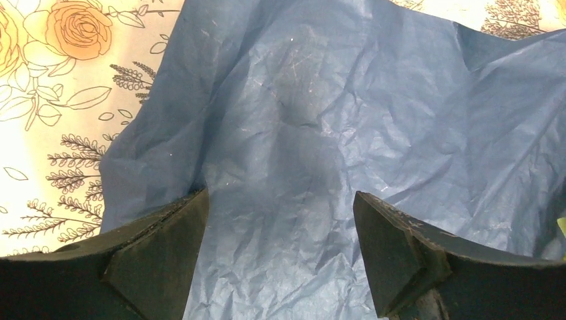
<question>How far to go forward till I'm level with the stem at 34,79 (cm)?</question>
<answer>Approx. 2.9 cm.</answer>
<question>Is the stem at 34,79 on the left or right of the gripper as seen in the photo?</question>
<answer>Left.</answer>
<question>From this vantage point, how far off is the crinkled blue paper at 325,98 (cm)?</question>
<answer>Approx. 16.3 cm.</answer>
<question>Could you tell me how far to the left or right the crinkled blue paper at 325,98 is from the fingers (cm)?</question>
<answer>2.5 cm to the right.</answer>
